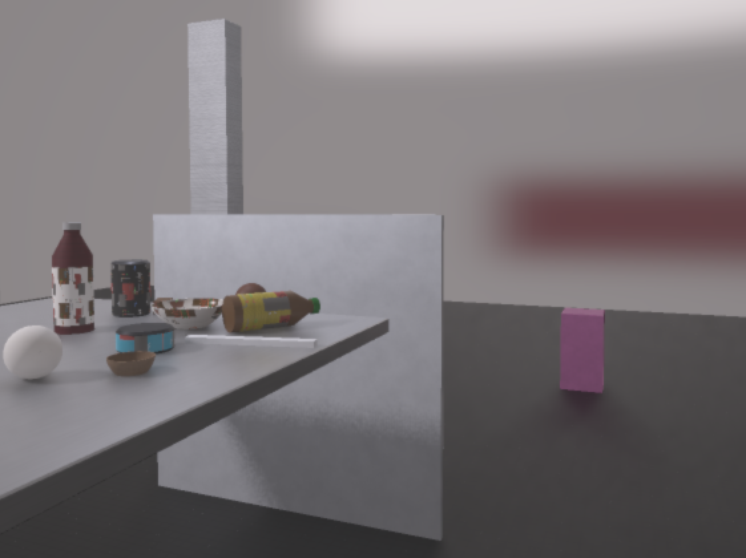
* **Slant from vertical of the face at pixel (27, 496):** 0 deg
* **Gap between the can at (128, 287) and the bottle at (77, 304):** 10 cm
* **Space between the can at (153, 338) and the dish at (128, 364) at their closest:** 6 cm
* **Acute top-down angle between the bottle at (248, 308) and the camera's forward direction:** 57 deg
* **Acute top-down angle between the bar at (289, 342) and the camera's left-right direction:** 11 deg
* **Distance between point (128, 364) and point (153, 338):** 13 cm
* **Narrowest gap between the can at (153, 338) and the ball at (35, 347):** 11 cm
